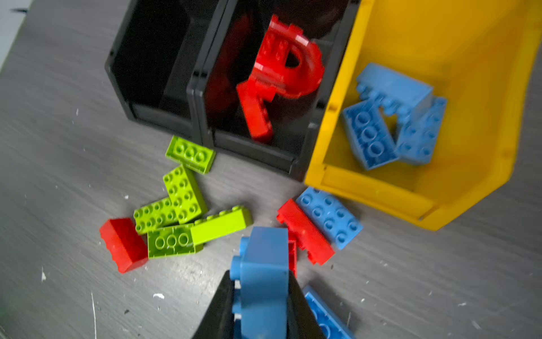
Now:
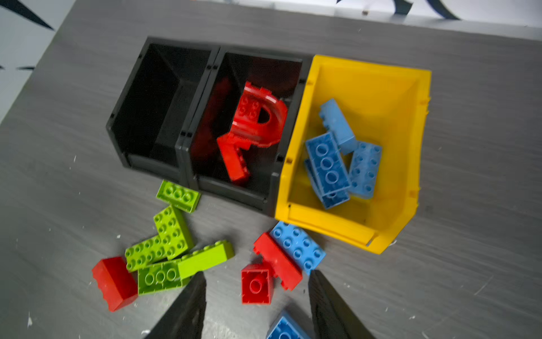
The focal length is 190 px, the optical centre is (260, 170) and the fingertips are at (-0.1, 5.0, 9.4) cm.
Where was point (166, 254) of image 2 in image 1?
[178, 218]
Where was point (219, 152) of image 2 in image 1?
[238, 102]
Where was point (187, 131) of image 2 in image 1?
[201, 70]
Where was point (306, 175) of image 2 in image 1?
[344, 134]
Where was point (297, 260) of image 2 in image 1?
[328, 232]
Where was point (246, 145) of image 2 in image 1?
[270, 95]
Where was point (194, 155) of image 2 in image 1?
[208, 105]
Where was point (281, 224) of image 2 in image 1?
[310, 191]
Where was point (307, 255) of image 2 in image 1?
[341, 228]
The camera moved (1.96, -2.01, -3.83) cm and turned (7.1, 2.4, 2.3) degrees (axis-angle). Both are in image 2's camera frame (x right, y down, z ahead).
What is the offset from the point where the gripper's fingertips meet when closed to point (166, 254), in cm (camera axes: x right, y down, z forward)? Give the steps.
Same point in image 1: (178, 218)
Lens distortion: small
Without the rotation = (178, 218) rotated by (-7.1, -2.4, -2.3) degrees = (167, 249)
Shift in y = 249 - 254 = -5 px, too small to triangulate
Estimated depth ~ 25.5 cm
Right of the camera ~ -12.5 cm
Down from the camera ~ 10.5 cm
From the fingertips = (right, down, depth) - fingertips = (-12.5, 10.5, 25.5) - (-0.1, 5.0, 9.4) = (-12.4, 5.5, 16.1) cm
Between the fingers? no
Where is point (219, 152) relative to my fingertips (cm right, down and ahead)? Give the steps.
Same point in image 1: (238, 102)
Lens distortion: small, but non-square pixels can throw off triangulation
Estimated depth ~ 29.3 cm
Right of the camera = (x - centre x) * depth / focal length = (219 - 260) * 29.3 / 190 = -6.3 cm
Down from the camera = (y - centre y) * depth / focal length = (152 - 170) * 29.3 / 190 = -2.8 cm
From the fingertips = (right, down, depth) - fingertips = (-6.3, -2.8, 29.3) - (-0.1, 5.0, 9.4) = (-6.2, -7.8, 19.9) cm
Between the fingers? no
